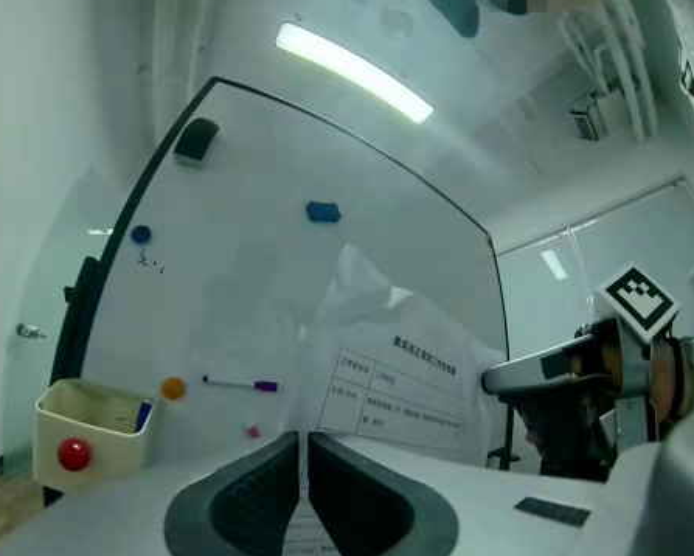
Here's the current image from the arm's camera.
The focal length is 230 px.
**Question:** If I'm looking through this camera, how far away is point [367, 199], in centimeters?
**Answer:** roughly 63.2 cm

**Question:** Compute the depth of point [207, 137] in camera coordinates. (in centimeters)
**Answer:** roughly 39.3 cm

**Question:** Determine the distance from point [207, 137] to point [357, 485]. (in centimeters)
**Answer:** roughly 56.0 cm

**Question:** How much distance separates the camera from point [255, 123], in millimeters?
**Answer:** roughly 518 mm

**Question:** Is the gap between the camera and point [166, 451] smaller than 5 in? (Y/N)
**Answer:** N

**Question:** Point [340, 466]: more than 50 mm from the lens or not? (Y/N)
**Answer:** Y

